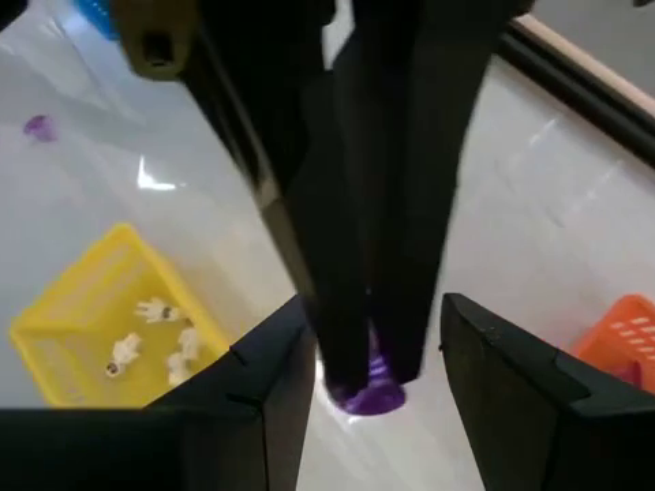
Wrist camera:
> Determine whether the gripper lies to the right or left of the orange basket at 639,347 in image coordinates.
Left.
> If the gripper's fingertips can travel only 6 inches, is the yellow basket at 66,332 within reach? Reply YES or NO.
NO.
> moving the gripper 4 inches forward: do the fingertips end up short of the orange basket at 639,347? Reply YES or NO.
YES.
